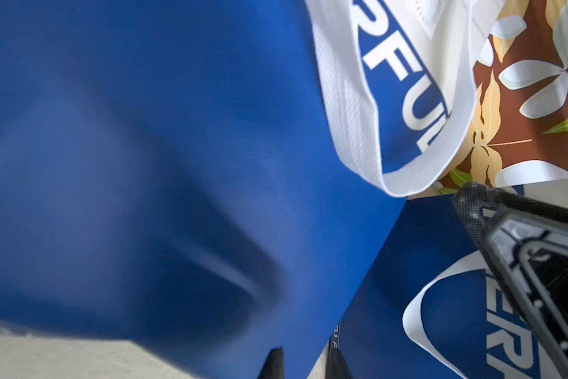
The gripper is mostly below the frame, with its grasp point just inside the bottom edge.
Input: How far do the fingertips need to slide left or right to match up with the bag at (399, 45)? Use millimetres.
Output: right by 42
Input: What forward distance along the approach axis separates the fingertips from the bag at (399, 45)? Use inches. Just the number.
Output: 3.3
